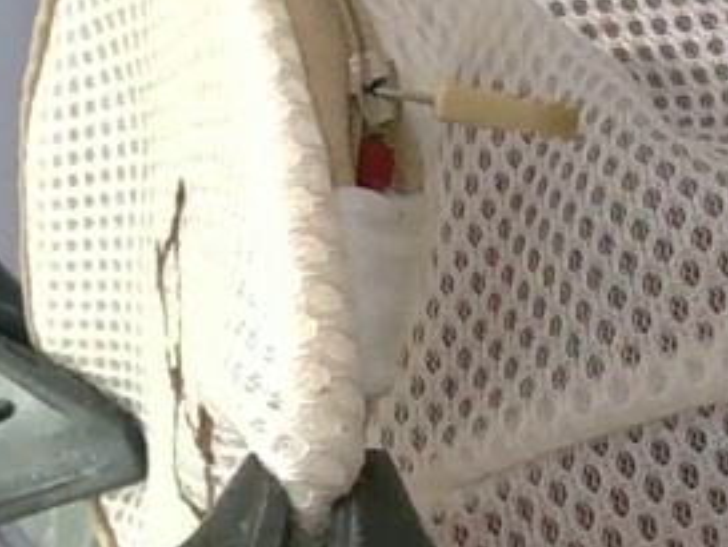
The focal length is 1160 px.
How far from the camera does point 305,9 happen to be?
0.135m

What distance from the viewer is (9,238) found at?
0.763 metres

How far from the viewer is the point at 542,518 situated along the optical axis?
0.141m

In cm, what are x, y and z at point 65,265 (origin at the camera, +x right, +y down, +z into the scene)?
(-6.1, -0.1, 23.7)

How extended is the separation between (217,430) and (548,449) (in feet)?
0.134

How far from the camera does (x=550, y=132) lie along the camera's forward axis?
0.474 feet

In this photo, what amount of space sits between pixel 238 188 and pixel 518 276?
3.6cm

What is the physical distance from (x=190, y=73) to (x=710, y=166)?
7.0cm

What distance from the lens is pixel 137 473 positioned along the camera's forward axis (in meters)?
0.234

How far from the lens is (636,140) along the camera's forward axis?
0.499ft

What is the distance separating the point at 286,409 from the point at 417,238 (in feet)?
0.089

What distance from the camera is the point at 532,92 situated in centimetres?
15.0

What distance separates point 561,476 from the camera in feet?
0.465

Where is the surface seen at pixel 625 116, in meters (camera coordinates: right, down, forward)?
(0.035, -0.021, 0.154)

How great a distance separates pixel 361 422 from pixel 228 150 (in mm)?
38

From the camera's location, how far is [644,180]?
150 millimetres

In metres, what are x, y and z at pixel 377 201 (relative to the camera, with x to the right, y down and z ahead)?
(0.002, -0.008, 0.132)
